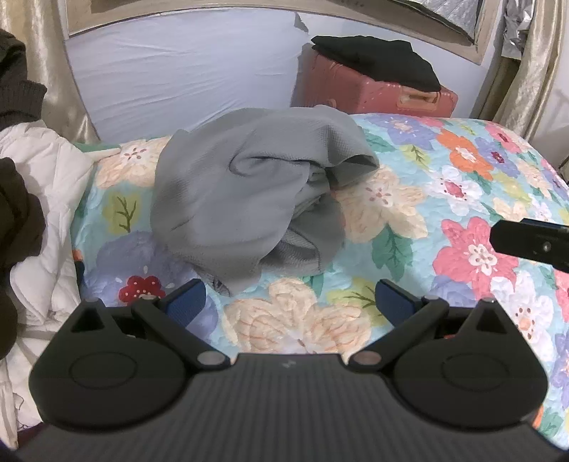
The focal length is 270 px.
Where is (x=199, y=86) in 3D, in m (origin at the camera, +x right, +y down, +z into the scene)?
(-0.269, -0.421, 0.716)

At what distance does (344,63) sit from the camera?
61.7cm

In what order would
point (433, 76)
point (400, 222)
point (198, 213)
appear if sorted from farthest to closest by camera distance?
1. point (433, 76)
2. point (400, 222)
3. point (198, 213)

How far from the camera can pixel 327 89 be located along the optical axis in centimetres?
70.9

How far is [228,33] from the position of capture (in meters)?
0.620

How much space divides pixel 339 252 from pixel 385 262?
0.062m

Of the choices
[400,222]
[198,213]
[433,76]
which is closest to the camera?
[198,213]

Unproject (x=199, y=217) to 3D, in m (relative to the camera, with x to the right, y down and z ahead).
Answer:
(-0.091, -0.006, 0.267)

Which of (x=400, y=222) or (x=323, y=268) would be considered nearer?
(x=323, y=268)

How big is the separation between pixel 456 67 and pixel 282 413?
151.8 cm

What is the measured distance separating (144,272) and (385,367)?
0.285 m

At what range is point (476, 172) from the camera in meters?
0.479

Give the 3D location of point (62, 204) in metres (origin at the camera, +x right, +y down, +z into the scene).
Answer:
(-0.255, -0.020, 0.223)

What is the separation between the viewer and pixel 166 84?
0.660m

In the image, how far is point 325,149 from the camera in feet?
1.031

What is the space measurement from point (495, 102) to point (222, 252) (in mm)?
1745

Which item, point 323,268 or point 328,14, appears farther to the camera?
point 328,14

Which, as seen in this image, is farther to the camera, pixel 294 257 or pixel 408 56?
pixel 408 56

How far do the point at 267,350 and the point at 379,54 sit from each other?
0.717 meters

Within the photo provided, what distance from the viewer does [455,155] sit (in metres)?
0.511

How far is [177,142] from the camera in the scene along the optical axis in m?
0.364

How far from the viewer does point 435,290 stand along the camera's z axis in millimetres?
302

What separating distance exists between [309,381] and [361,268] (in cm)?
28.0
